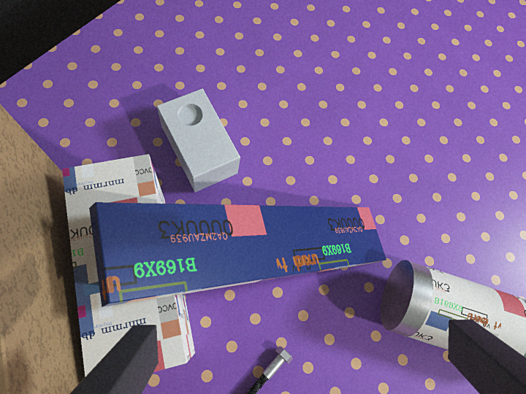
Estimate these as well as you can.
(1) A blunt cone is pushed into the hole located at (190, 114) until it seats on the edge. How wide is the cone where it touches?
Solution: Around 0.021 meters.
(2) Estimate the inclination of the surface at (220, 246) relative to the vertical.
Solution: Around 54°.
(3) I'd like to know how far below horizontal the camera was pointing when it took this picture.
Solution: Around 70°.
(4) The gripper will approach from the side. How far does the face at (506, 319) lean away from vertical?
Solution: Around 86°.
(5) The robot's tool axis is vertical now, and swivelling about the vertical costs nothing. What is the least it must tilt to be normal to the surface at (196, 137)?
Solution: Around 0°.
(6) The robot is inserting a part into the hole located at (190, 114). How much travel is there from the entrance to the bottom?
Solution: Around 0.005 meters.
